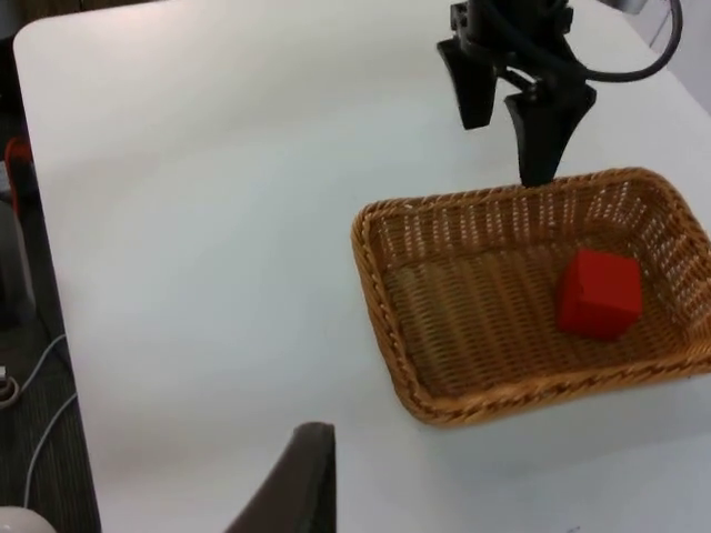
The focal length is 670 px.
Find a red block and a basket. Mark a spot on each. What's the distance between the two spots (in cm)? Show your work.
Red block: at (601, 283), depth ≈ 53.4 cm
Basket: at (460, 271), depth ≈ 59.3 cm
Gap in the image plane ≈ 10.1 cm
Depth gap = 59.3 - 53.4 = 5.9 cm
Straight-line distance = √(gap in the image plane² + depth gap²) = √(10.1² + 5.9²) = 11.7 cm
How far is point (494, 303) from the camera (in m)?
0.58
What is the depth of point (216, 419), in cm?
50.8
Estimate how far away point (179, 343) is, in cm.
53.7
